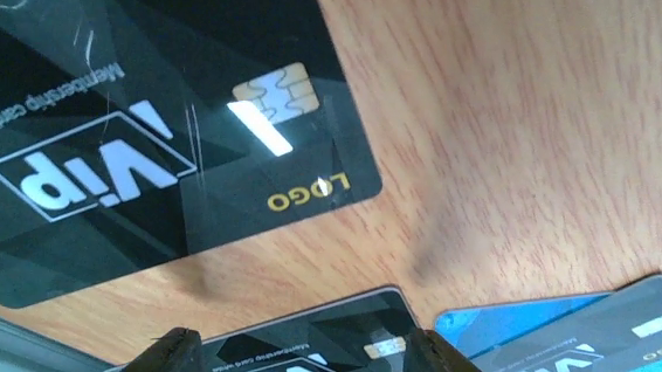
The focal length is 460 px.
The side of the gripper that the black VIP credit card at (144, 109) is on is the left.
